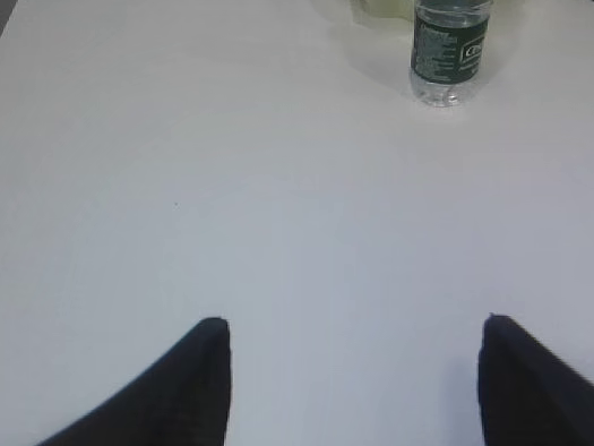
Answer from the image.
Which way and how far, on each of its three axes, should the hand travel to reach the bottle at (453, 1)? 77mm right, 68mm up and 343mm forward.
